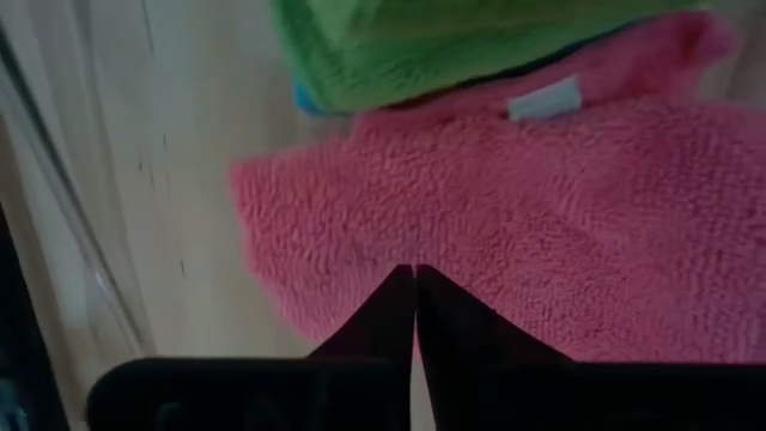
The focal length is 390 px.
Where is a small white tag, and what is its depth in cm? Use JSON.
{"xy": [554, 101], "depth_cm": 11.5}
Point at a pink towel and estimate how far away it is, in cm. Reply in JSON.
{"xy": [587, 211], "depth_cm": 11.9}
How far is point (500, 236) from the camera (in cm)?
12.4
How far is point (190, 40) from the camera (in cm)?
14.0
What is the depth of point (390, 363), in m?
0.04
